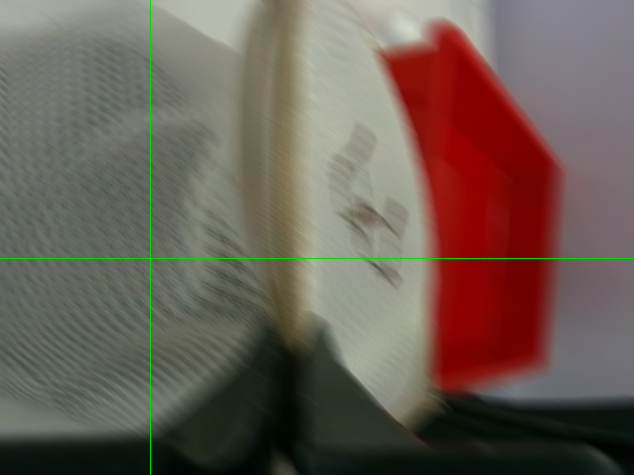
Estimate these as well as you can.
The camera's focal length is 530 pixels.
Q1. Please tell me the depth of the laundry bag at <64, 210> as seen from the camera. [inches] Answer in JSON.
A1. {"answer_in": 6.7}

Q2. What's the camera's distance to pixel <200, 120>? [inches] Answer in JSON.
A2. {"answer_in": 6.5}

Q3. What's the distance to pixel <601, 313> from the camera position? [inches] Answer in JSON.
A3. {"answer_in": 29.7}

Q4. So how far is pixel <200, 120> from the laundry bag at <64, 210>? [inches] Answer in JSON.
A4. {"answer_in": 2.0}

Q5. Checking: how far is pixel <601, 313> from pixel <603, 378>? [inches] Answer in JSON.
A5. {"answer_in": 4.1}

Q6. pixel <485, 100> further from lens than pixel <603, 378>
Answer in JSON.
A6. {"answer": false}

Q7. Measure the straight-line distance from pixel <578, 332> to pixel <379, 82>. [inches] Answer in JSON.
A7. {"answer_in": 28.4}

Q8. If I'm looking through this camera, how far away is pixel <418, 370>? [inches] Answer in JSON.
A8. {"answer_in": 8.3}

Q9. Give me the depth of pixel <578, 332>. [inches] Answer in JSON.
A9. {"answer_in": 30.8}

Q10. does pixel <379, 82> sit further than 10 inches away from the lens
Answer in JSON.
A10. {"answer": false}

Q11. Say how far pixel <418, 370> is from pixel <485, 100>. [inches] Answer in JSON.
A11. {"answer_in": 15.1}

